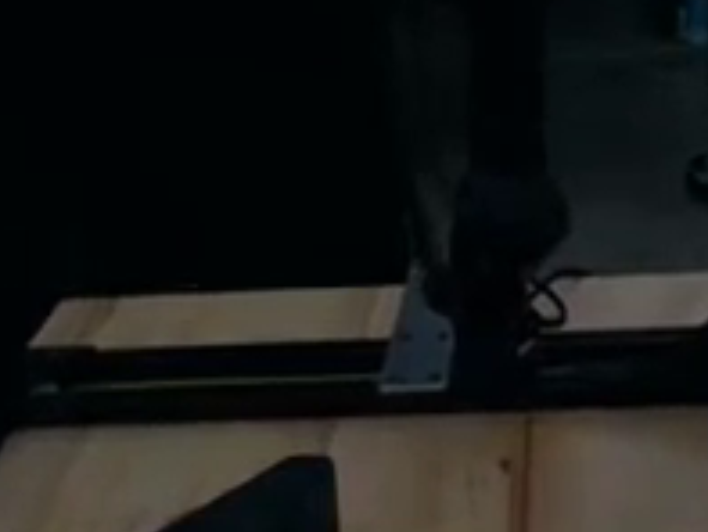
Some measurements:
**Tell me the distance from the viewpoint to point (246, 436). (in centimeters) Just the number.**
86.6

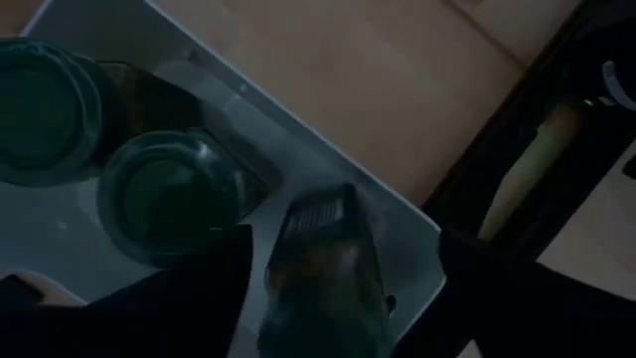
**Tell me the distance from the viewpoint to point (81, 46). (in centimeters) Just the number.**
13.7

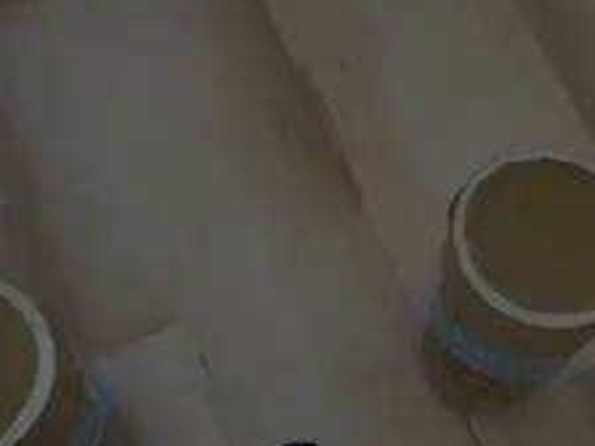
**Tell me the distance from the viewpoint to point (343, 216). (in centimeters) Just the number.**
37.5

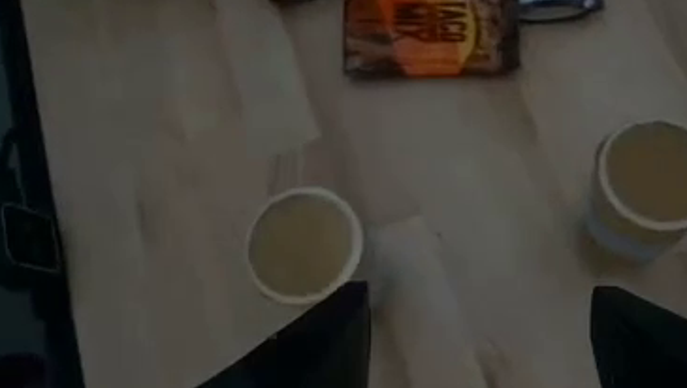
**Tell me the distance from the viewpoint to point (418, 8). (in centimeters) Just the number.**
43.6

